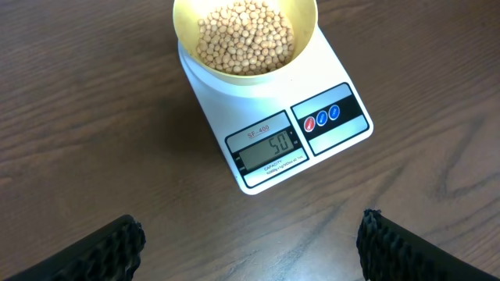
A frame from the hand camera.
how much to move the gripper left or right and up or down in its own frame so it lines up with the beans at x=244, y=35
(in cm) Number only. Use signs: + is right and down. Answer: [-0.7, -5.6]
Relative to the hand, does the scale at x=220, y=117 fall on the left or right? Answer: left
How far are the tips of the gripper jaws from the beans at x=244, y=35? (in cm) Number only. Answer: 19.6
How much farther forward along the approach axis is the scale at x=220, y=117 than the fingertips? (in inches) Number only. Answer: 6.4
